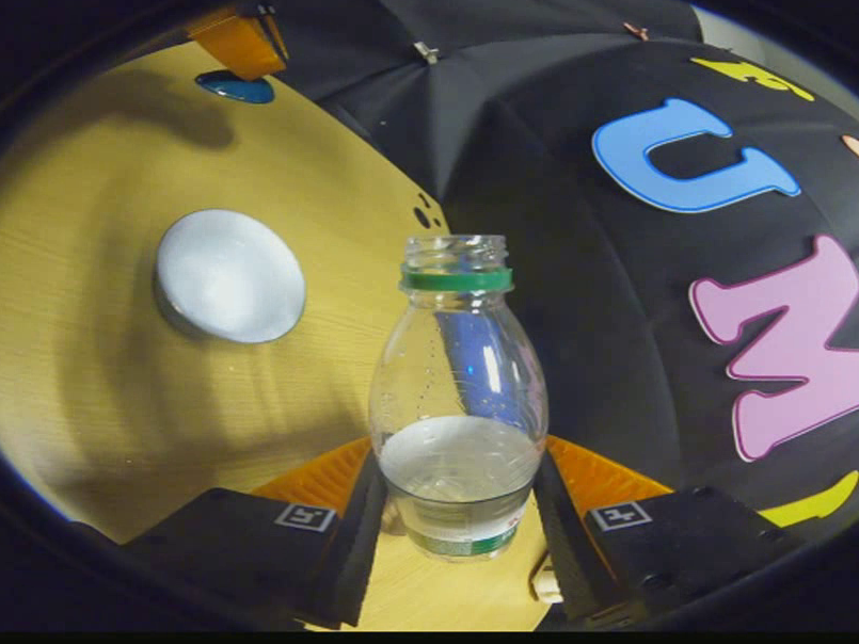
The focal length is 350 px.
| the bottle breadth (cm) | 5.5 |
